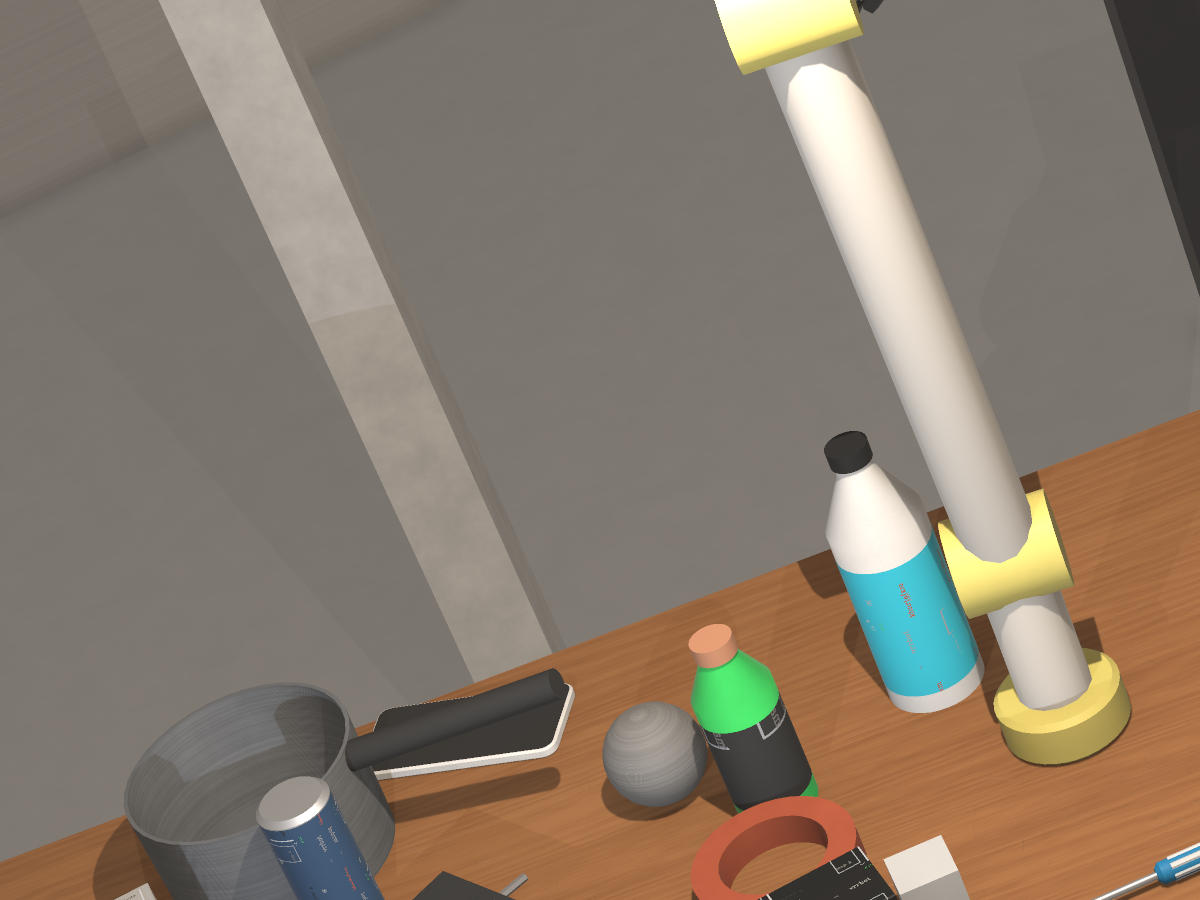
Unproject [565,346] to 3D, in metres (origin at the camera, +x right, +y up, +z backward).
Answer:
(-0.043, 0.130, -5.309)

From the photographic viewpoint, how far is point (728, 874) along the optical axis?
2.813 m

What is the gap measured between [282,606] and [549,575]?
353mm

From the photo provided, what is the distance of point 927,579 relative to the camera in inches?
111.90

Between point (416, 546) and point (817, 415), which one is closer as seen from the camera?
point (416, 546)

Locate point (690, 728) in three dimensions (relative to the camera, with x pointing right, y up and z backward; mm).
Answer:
(62, -189, -2882)

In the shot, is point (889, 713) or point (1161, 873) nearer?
point (1161, 873)

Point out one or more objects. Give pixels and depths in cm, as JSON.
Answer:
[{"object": "bottle", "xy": [746, 723], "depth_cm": 280.2}]

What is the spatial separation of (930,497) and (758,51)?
2416 millimetres

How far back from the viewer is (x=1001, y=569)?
272.2cm

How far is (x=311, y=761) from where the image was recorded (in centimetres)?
305.7

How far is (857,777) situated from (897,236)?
49.5 centimetres

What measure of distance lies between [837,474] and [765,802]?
225 mm

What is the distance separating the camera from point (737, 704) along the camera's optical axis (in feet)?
9.174

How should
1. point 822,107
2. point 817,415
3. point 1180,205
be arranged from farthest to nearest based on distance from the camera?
point 817,415, point 1180,205, point 822,107

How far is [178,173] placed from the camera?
607.2 cm

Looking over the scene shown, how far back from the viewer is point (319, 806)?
2.819 meters

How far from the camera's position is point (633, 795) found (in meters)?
2.883
